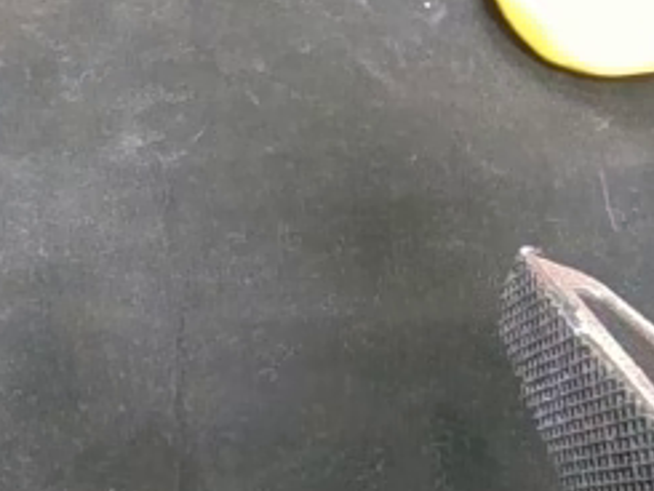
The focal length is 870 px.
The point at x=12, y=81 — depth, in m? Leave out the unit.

0.221

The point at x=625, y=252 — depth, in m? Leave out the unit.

0.236

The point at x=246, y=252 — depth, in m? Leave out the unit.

0.214

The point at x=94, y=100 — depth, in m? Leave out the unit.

0.224

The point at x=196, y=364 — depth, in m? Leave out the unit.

0.199

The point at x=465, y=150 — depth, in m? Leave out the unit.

0.239

